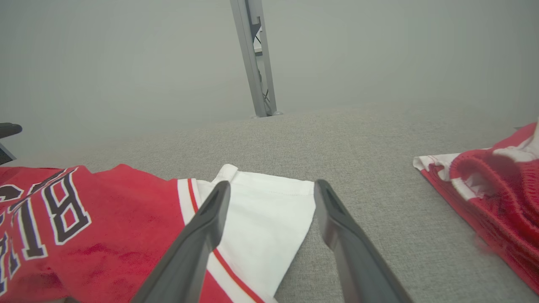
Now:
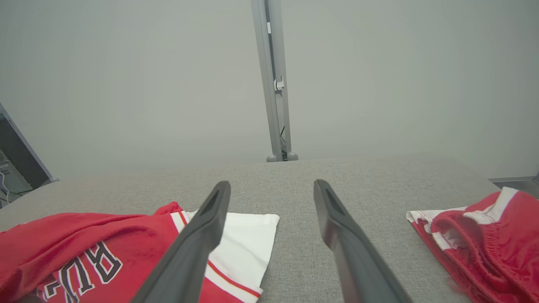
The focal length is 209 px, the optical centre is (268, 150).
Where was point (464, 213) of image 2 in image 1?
[493, 150]
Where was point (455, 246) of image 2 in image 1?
[481, 195]
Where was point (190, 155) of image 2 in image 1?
[165, 122]
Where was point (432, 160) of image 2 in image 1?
[437, 102]
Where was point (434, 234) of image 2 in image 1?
[454, 180]
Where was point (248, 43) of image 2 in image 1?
out of view
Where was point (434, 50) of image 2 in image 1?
out of view
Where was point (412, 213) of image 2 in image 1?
[421, 158]
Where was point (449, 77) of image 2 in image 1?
[453, 12]
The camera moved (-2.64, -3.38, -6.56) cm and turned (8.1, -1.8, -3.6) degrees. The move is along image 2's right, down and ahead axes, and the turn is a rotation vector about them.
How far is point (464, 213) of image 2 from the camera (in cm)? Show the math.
Match in image 1: (493, 150)
Lens distortion: too large to triangulate
Depth by eye ≈ 21.7 cm
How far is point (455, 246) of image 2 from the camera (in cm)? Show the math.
Match in image 1: (481, 195)
Lens distortion: too large to triangulate
Depth by eye ≈ 21.0 cm
